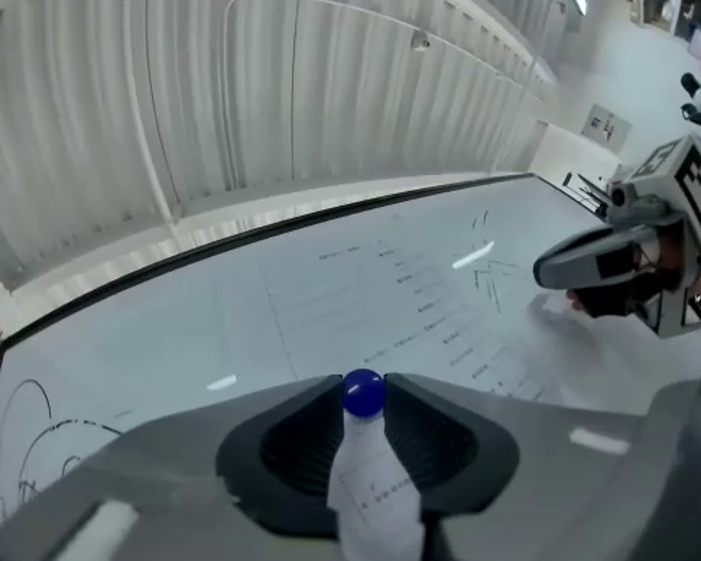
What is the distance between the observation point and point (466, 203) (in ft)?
0.799

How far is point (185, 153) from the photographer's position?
2.830 feet

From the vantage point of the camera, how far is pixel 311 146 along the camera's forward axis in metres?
1.200

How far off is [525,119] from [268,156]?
10.687 ft

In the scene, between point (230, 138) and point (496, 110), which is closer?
point (230, 138)

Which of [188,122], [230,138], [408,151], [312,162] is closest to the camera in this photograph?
[188,122]

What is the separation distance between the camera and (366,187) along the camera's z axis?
4.622 feet

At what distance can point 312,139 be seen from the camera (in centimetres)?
116.7

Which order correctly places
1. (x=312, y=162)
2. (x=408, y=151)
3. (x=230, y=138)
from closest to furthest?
(x=230, y=138)
(x=312, y=162)
(x=408, y=151)

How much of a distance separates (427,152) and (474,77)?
844 mm

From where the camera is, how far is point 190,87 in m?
0.650

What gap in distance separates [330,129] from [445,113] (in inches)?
43.05

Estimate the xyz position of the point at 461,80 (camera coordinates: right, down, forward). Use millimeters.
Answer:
(930, -1646, 1258)

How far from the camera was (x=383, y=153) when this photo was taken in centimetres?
149.1

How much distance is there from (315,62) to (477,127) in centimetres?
179.6

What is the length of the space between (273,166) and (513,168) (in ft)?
10.833

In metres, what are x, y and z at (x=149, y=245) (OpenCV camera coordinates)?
(-1.094, -0.170, 0.931)

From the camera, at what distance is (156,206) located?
0.937m

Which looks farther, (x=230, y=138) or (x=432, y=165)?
(x=432, y=165)

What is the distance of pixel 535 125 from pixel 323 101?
325.1 cm

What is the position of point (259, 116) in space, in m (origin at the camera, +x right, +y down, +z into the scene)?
(-0.491, -0.864, 0.925)

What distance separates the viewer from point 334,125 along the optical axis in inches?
45.65
